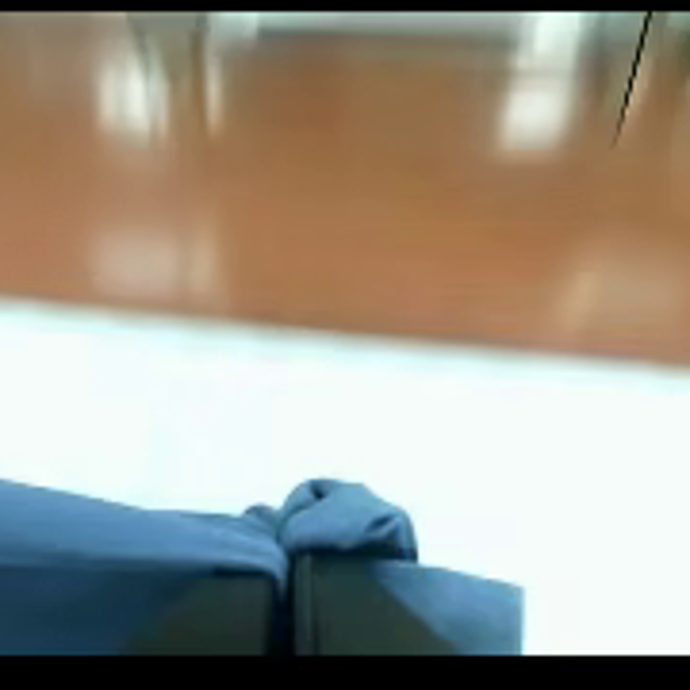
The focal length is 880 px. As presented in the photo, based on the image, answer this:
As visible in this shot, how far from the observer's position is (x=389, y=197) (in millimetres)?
1069

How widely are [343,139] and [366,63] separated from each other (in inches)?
7.03

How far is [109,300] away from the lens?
957 mm

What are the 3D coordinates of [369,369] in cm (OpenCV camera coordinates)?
(2.5, 2.5, 89.4)

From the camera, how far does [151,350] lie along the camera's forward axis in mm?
910

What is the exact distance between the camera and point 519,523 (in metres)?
0.78

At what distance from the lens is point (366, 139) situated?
1145 millimetres

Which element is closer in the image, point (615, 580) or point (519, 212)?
point (615, 580)

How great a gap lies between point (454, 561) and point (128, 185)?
2.050 ft

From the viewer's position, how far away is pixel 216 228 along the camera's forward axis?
1036mm

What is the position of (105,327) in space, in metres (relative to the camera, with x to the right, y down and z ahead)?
(-0.258, -0.019, 0.932)

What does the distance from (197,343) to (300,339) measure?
10.9 centimetres

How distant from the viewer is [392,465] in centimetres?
81.8

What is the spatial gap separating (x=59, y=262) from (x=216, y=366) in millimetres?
252

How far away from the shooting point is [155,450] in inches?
32.55

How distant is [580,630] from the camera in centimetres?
71.4

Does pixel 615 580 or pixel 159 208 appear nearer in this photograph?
pixel 615 580

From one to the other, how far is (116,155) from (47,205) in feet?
0.39

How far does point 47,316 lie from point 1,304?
2.32 inches

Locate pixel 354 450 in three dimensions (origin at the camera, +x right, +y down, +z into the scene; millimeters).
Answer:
(9, 100, 830)
